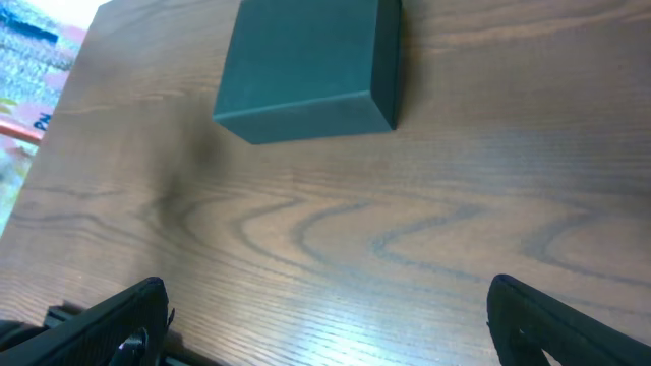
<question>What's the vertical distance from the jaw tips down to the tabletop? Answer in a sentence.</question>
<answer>The drop is 23.8 centimetres.</answer>
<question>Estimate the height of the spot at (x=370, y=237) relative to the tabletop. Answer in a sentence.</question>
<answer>Its height is 0.0 centimetres.</answer>
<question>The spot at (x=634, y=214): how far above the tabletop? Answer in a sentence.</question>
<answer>It's 0.0 centimetres up.</answer>
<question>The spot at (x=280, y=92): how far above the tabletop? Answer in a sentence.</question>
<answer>It's 8.2 centimetres up.</answer>
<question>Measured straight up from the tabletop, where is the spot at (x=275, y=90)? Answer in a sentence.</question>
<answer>It's 8.2 centimetres up.</answer>
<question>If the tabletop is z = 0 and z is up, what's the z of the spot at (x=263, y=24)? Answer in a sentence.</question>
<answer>Its height is 8.2 centimetres.</answer>
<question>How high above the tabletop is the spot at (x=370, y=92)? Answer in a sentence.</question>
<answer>It's 7.9 centimetres up.</answer>
